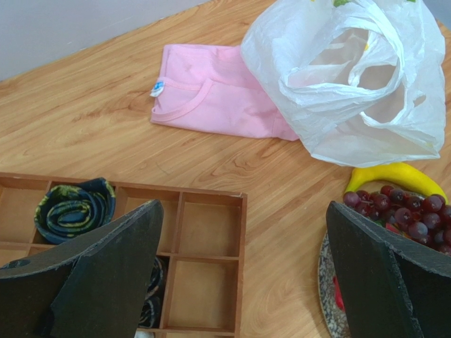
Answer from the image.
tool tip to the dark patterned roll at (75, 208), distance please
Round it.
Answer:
about 32 cm
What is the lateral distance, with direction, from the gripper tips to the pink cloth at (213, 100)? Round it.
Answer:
left: 6 cm
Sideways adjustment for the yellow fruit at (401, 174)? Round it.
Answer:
right: 24 cm
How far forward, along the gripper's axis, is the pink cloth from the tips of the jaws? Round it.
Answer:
about 33 cm
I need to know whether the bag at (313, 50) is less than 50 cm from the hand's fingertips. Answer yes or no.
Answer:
yes
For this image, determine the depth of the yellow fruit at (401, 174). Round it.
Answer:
about 47 cm
